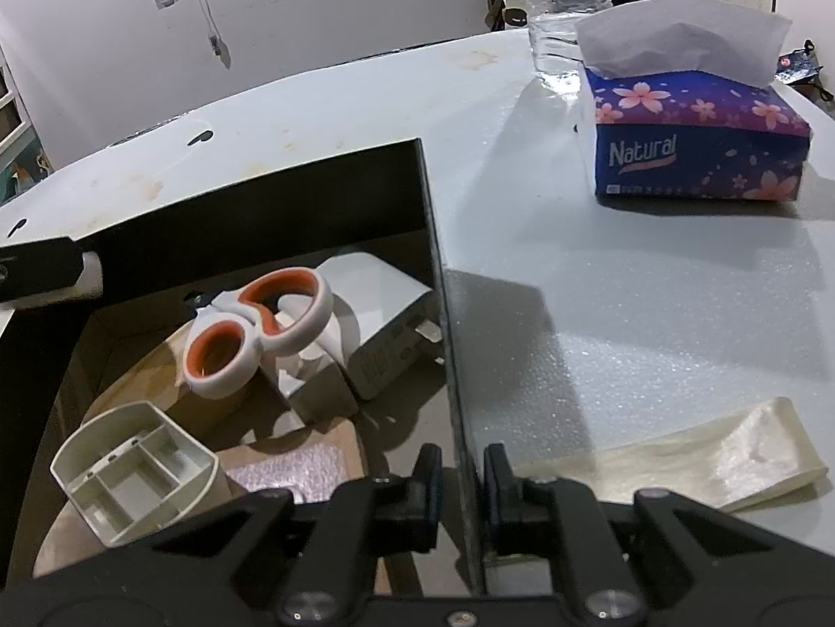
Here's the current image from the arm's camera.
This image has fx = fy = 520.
narrower than 9 centimetres, the white charger block at pixel (x=380, y=307)?
Answer:
Yes.
Seen from the camera, which is farther off, the tissue pack at pixel (x=680, y=132) or the white divided tray at pixel (x=130, y=470)?
Answer:
tissue pack
distance the white charger block at pixel (x=380, y=307) and the white divided tray at pixel (x=130, y=470)
In centimeters, please. Number only.
Answer:
10.8
